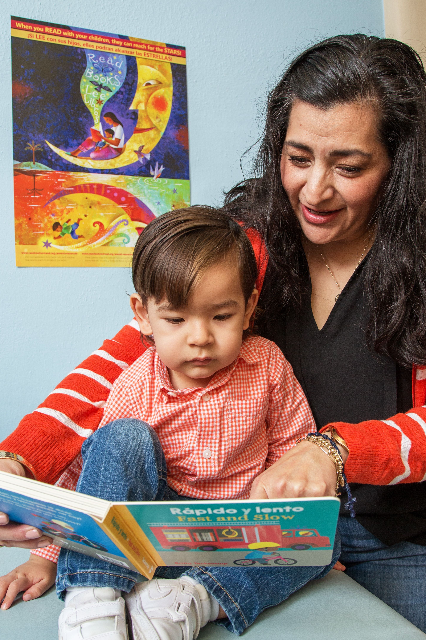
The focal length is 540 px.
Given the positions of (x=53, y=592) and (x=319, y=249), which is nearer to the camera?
(x=53, y=592)

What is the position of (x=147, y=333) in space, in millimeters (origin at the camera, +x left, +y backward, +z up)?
(120, -986, -25)

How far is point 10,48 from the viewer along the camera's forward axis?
5.66 ft

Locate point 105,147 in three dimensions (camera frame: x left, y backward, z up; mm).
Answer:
(362, -1846, 580)

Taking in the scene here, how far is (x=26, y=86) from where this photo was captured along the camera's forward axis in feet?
5.71

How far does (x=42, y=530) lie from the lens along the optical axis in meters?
0.72

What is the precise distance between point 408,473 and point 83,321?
4.22 ft

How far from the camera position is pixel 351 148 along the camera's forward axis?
37.0 inches

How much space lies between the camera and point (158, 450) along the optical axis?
860mm

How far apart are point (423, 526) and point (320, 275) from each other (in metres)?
0.55

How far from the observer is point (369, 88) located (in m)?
0.96

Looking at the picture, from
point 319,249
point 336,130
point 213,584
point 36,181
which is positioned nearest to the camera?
point 213,584

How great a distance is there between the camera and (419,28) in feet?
7.13

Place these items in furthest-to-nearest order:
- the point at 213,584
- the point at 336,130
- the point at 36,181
the point at 36,181
the point at 336,130
the point at 213,584

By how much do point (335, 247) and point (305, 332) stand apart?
0.68ft

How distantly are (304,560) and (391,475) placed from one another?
193 millimetres

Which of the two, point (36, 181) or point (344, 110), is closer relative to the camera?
point (344, 110)

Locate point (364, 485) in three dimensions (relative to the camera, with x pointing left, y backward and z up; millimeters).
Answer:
(-292, -1011, -320)

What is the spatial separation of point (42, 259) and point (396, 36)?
1.66m

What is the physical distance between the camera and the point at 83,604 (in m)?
0.69

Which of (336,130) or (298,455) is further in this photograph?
(336,130)

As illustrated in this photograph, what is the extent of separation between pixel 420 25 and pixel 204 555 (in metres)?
2.28

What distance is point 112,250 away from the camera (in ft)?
6.09
